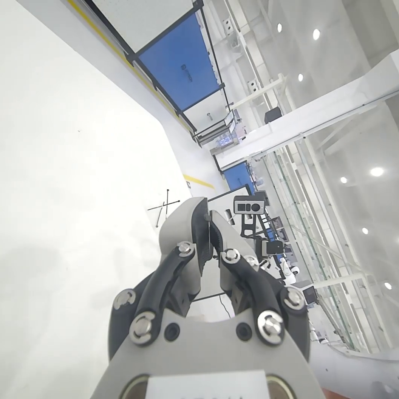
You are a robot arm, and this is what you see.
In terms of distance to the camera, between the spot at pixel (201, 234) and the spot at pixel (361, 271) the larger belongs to the spot at pixel (361, 271).
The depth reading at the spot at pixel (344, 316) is 3.86 m.
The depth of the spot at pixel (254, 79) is 3.60 m.
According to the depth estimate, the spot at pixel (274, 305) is 0.06 m from the camera.
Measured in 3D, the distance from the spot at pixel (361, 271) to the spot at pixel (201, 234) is 4.97 m.
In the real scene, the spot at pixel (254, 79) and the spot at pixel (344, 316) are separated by 5.85 m, point to point.
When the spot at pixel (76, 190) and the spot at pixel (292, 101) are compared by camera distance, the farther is the spot at pixel (292, 101).
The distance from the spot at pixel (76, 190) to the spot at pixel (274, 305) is 0.29 m.
